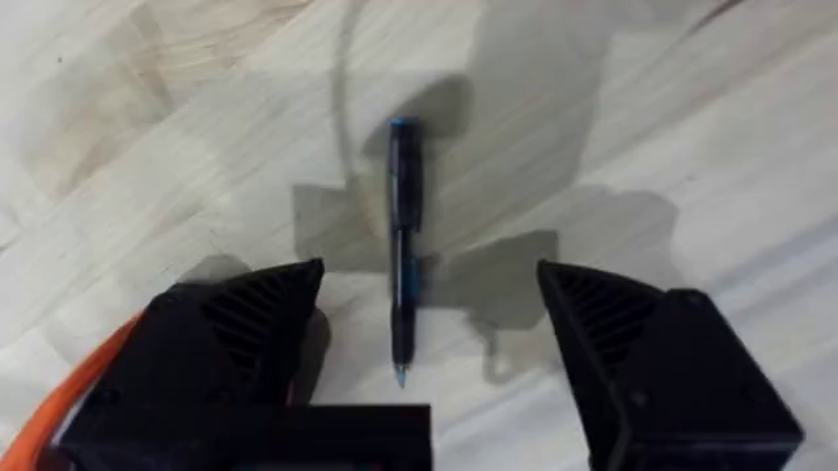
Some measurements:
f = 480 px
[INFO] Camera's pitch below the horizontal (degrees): 72 degrees
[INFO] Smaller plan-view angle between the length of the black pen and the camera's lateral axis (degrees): 89 degrees
